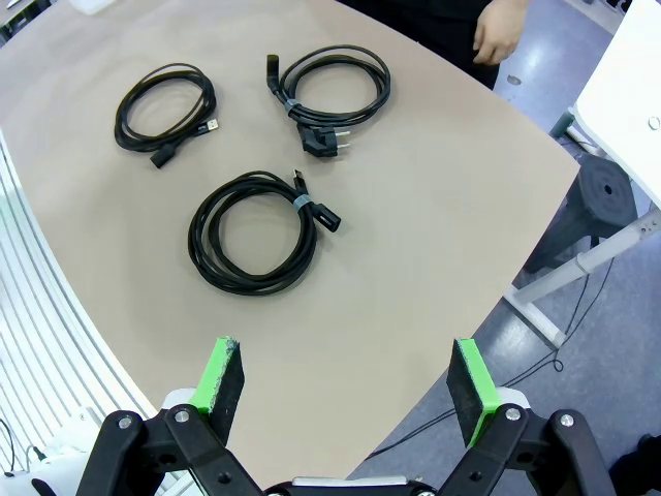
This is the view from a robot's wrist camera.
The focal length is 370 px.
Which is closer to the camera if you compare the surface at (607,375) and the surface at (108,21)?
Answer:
The surface at (108,21)
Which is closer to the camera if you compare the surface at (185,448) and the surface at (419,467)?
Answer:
The surface at (185,448)
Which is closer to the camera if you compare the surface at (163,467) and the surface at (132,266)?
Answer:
The surface at (163,467)
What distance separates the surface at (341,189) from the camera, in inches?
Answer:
16.5 inches
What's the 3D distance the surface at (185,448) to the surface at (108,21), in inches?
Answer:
32.7 inches
